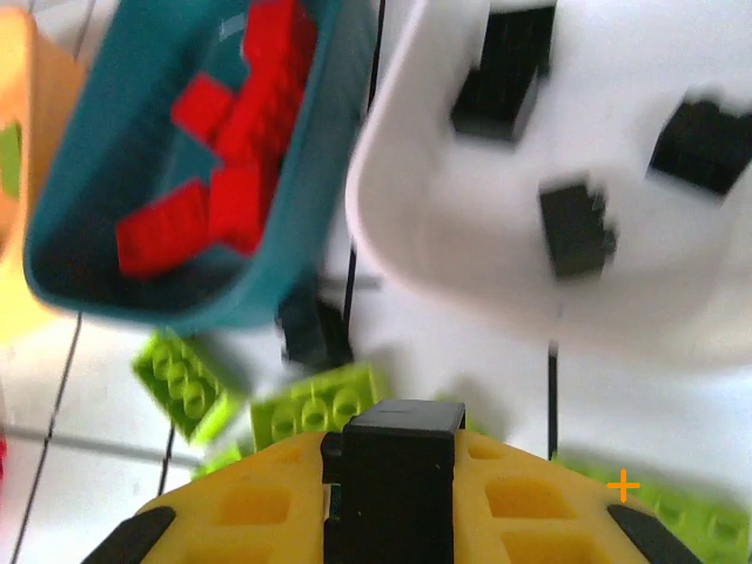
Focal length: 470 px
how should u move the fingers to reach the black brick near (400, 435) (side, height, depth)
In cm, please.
right: 0.2 centimetres, up: 1.7 centimetres, back: 1.2 centimetres
